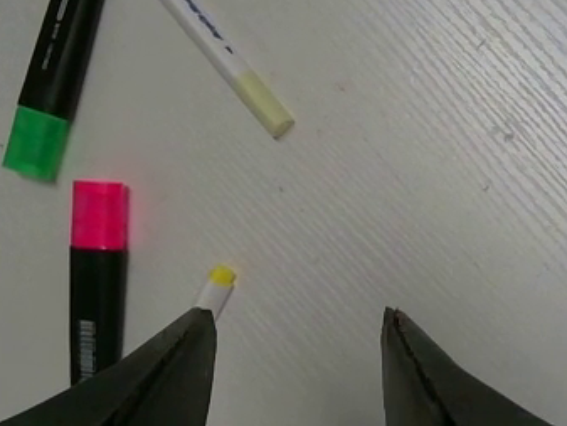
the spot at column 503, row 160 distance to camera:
27.2 centimeters
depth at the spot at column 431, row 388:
9.5 centimeters
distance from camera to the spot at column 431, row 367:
10.4 centimeters
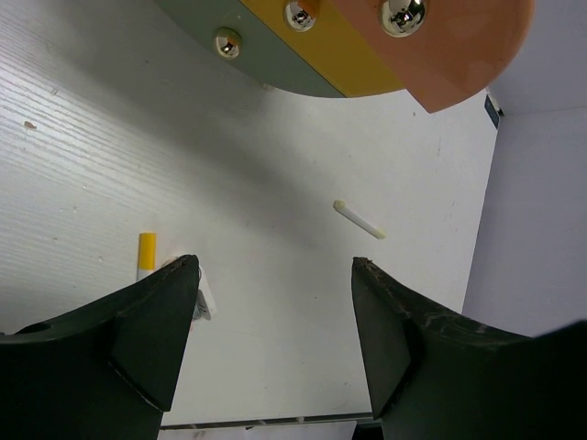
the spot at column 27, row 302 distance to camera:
25.0 centimeters
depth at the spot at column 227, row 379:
37.4 centimeters
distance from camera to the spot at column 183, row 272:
12.9 centimeters
